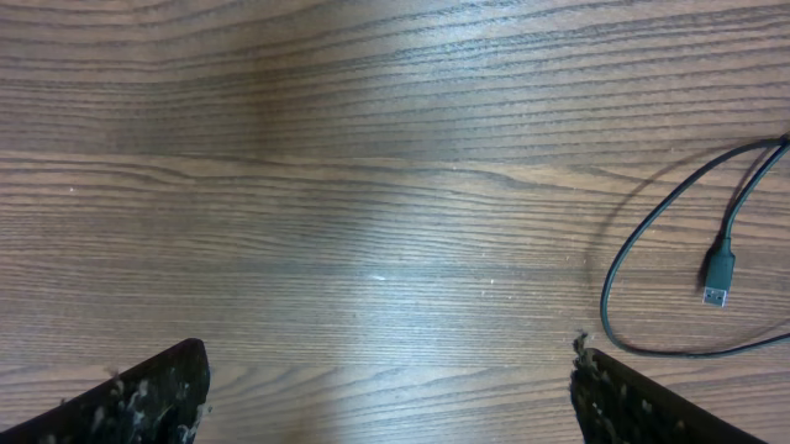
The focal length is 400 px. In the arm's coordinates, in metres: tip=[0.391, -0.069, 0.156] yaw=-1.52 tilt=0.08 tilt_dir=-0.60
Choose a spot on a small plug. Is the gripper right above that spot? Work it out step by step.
Small plug: at (722, 258)
Going straight down, the gripper lands at: (382, 176)
Offset right in the image ≈ 0.232 m
Offset up in the image ≈ -0.055 m
Image right, in the arm's axes = (cos(yaw), sin(yaw)) = (cos(-1.52), sin(-1.52)) = (0.051, -0.999)
Image up, in the arm's axes = (-sin(yaw), cos(yaw)) = (0.999, 0.051)
Move = offset right × image right + offset up × image up = 0.232 × (0.051, -0.999) + (-0.055) × (0.999, 0.051) = (-0.043, -0.235) m
Target = tip + move = (0.391, -0.069) + (-0.043, -0.235) = (0.348, -0.304) m
Distance to move = √((-0.043)² + (-0.235)²) = 0.239 m
Lined up (within 0.02 m)? 0.239 ≥ 0.02, so no
